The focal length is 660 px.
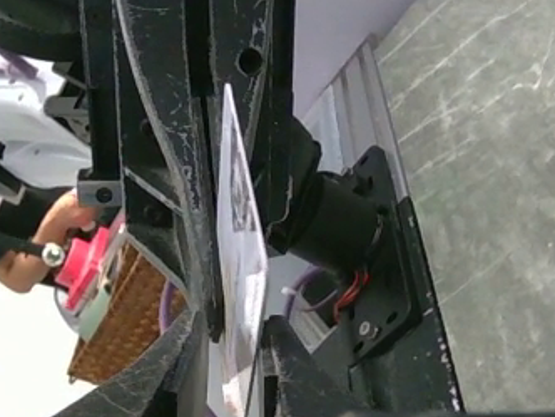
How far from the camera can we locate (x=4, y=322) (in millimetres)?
2933

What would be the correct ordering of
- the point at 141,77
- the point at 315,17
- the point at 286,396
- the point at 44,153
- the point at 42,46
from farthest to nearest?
the point at 315,17 → the point at 44,153 → the point at 42,46 → the point at 141,77 → the point at 286,396

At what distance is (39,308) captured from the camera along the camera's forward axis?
3.013m

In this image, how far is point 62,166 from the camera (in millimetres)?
434

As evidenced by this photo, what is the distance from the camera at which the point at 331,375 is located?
1.532 feet

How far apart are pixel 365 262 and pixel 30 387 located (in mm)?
2735

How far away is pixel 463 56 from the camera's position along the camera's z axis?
1.733ft

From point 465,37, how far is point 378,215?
0.168 m

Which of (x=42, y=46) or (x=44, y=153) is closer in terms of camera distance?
(x=42, y=46)

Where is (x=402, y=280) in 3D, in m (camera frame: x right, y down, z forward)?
(0.083, 0.048, 0.439)

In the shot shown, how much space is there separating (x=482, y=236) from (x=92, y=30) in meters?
0.278

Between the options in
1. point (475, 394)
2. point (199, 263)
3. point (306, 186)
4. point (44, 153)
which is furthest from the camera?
point (306, 186)

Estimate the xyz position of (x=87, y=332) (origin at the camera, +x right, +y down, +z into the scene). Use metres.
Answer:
(-0.261, 0.170, 0.890)

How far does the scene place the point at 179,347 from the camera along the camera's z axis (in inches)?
4.50

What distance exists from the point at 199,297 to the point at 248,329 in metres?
0.040

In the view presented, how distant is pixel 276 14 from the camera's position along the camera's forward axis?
21.8cm

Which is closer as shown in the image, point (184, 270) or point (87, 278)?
point (184, 270)

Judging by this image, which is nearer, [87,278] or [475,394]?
[475,394]

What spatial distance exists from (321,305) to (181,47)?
34.9cm

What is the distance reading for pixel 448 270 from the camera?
42.0cm

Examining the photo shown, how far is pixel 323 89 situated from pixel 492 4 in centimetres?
26.2

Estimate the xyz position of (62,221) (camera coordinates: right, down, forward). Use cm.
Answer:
(-49.7, 3.1, 150.5)

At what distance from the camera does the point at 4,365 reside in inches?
112.11
